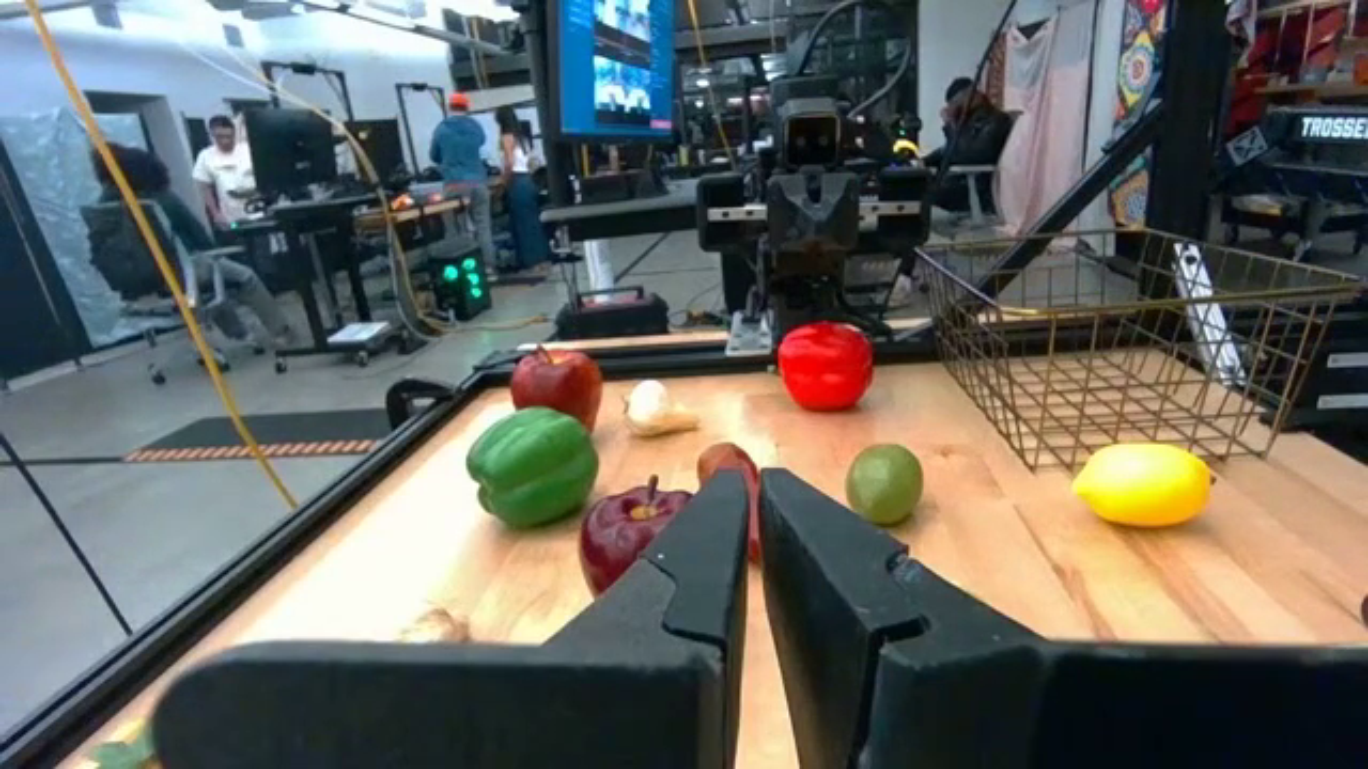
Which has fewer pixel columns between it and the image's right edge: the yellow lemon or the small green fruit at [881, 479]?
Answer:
the yellow lemon
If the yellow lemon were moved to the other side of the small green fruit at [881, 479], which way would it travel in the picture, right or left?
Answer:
left
